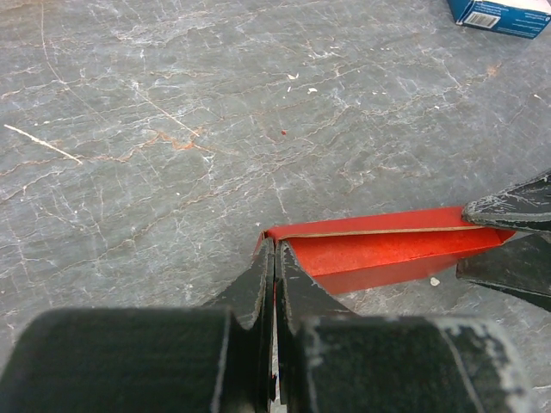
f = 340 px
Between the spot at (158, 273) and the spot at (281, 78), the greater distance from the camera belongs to the spot at (281, 78).
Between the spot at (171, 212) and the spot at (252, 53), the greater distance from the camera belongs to the spot at (252, 53).
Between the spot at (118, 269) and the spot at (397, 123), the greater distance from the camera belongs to the spot at (397, 123).
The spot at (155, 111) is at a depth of 28.3 cm.
